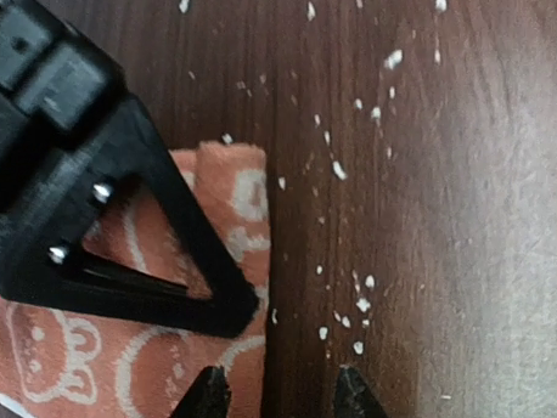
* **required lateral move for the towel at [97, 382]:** Left.
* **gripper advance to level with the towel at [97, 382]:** 1.2 inches.
